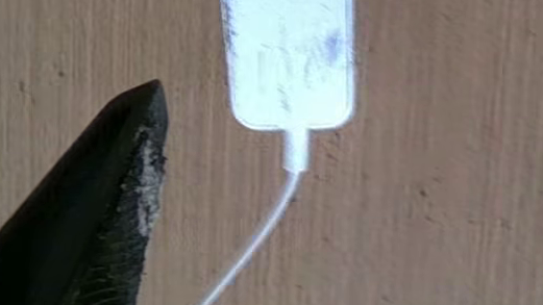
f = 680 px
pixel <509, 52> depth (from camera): 8 in
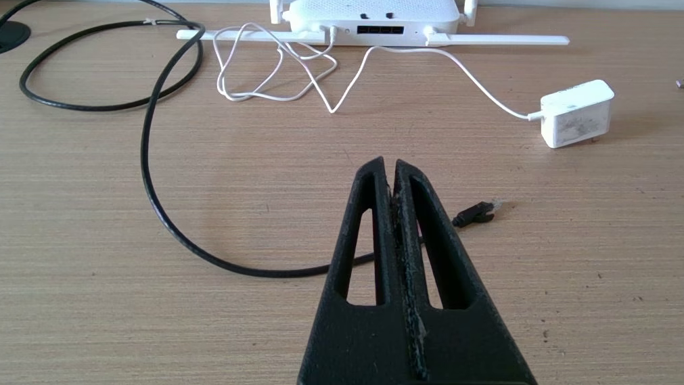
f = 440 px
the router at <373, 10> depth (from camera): 21 in
